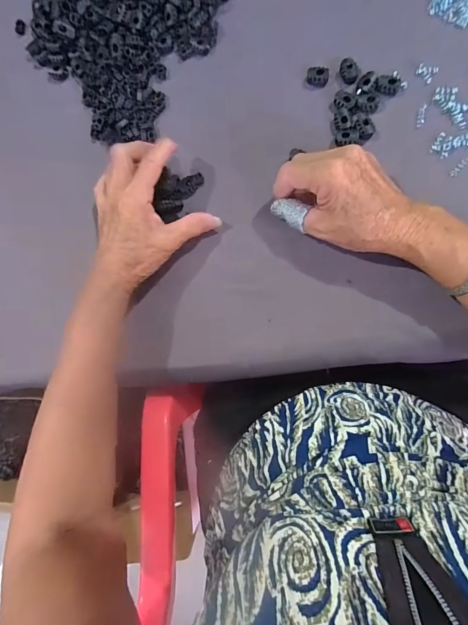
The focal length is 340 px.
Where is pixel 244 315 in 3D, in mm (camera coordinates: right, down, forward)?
(12, 4, 367)

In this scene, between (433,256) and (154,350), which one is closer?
(433,256)

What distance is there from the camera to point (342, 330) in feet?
1.125

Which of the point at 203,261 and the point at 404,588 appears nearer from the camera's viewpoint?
the point at 404,588

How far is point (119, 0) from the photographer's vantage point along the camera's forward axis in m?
0.400

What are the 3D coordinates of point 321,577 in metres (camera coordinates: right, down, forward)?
(0.051, 0.155, 0.191)

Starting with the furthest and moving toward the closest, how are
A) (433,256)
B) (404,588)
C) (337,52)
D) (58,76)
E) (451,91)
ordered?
1. (58,76)
2. (337,52)
3. (451,91)
4. (433,256)
5. (404,588)

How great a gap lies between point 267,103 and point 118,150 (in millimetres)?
186

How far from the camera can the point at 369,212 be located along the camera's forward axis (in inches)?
10.65

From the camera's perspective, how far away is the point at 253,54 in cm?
39.0

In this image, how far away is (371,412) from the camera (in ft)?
0.996

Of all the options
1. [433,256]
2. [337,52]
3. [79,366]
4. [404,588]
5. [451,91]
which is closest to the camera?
[404,588]

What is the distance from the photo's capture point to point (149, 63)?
0.391 metres

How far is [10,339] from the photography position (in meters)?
0.656

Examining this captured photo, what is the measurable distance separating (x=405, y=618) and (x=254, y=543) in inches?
4.03

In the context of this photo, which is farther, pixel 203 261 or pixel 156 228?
pixel 203 261

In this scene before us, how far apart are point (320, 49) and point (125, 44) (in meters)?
0.215

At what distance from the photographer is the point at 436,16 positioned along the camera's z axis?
1.118 feet

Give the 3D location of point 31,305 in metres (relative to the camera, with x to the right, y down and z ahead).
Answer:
(-0.387, -0.011, 0.660)

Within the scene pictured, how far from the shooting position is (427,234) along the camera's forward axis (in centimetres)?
26.7

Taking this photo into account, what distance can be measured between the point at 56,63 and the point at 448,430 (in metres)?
0.582

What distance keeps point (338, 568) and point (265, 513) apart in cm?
9.0

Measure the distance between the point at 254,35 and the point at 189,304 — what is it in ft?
1.010
